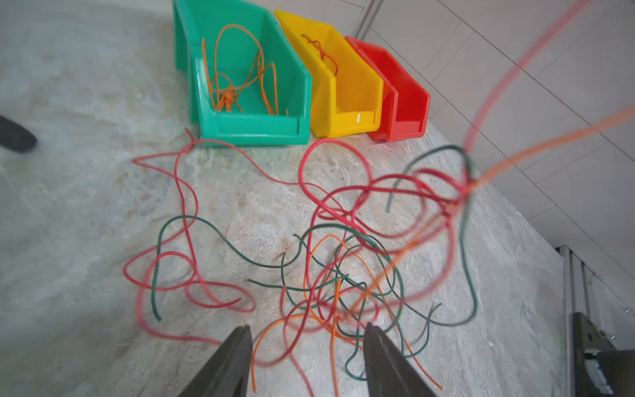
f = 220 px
Q: how much to move the arm left or right and up or down so it lines up with the yellow bin at (347, 100)
Report lengths in m. Digits only. Use signs: + is left and up.
A: (-0.066, +0.071)
Q: How far above or below the gripper's pointing line is the red bin at (406, 97) in the wrist camera image, in m? Digits only. Count up as positive.
A: +0.075
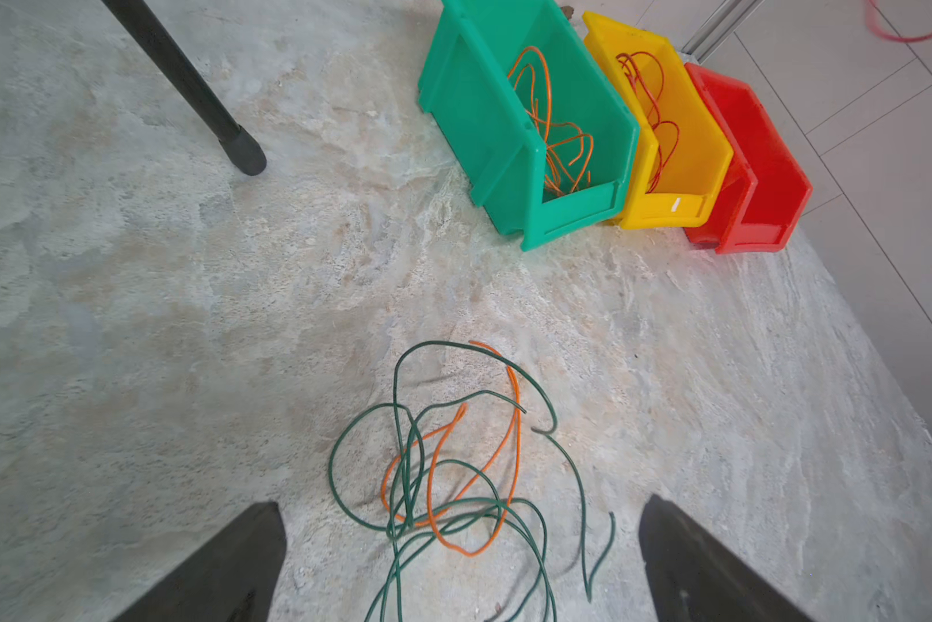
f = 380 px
Q: how much to move the arm left or right and up or down so it lines up with the green bin at (496, 21)
Report lengths in m. Digits only. Positive means left and up.
A: (-0.026, +0.133)
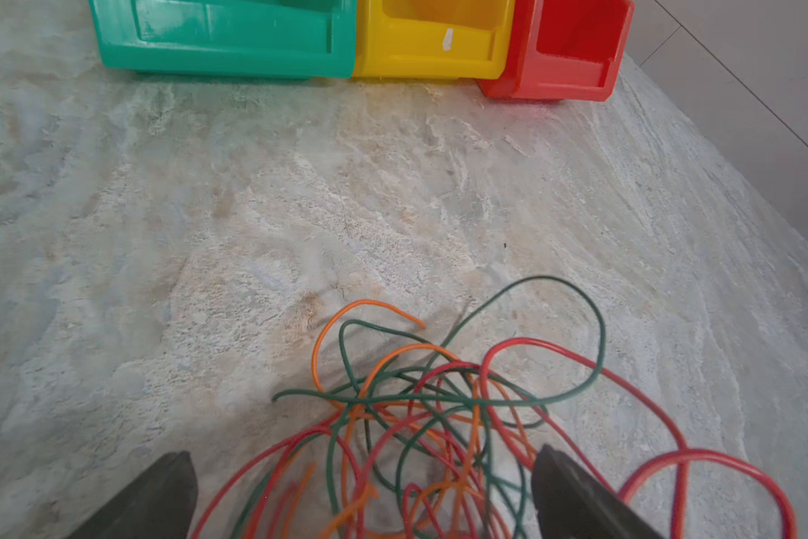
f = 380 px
Q: how much to move the arm left or right and up or down so it lines up with the red bin at (573, 10)
Report lengths in m. Digits only. Count left and up as positive.
A: (-0.179, +0.114)
